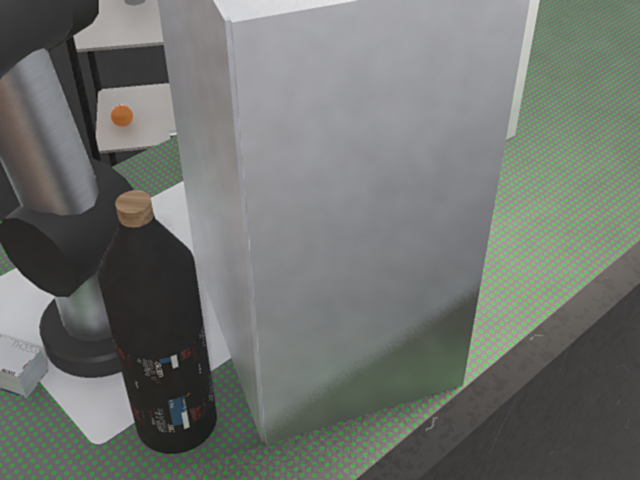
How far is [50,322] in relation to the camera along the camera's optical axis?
3.267 feet

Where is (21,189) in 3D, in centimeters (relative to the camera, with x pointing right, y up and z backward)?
(-29.3, 5.0, -83.9)

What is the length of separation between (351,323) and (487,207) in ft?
0.56

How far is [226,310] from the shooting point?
3.083 feet

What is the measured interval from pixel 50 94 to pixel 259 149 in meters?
0.26

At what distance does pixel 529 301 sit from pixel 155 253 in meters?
0.52

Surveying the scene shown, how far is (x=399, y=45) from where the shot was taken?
0.64m

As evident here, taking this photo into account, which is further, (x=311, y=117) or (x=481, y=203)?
(x=481, y=203)

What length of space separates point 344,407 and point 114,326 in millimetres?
271

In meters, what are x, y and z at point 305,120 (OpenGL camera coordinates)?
(-0.011, 0.091, -0.652)

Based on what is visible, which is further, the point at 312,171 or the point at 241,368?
the point at 241,368

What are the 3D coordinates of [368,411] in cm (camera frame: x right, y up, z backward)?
(5.3, -18.8, -93.8)

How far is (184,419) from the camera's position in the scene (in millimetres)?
870

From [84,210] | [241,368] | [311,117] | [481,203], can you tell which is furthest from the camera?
[241,368]

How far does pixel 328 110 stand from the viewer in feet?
2.14

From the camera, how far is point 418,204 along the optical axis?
0.75m

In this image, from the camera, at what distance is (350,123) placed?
66.9cm

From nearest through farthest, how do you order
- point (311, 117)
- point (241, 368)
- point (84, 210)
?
point (311, 117)
point (84, 210)
point (241, 368)

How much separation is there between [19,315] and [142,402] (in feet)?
0.94

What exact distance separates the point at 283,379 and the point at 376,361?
0.10 meters

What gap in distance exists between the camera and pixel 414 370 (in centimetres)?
91.8

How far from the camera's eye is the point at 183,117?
903mm
